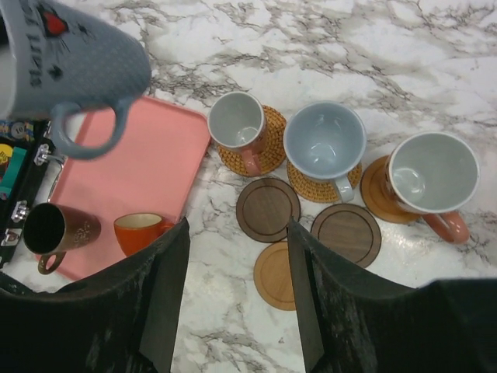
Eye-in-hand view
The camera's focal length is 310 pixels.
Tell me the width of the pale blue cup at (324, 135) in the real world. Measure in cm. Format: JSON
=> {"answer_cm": 8.5}
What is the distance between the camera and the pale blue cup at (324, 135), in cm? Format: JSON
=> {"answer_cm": 38.0}
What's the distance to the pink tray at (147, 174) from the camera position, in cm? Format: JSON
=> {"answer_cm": 46.9}
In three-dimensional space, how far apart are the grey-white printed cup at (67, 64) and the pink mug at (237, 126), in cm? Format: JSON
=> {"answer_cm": 27.6}
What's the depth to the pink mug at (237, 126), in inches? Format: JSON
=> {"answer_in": 16.7}
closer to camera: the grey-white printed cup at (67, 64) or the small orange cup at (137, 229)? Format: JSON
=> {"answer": "grey-white printed cup"}
